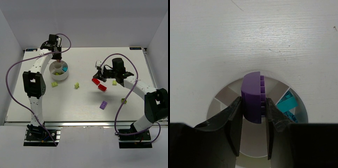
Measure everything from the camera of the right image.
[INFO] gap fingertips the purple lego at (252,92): 1.9 centimeters
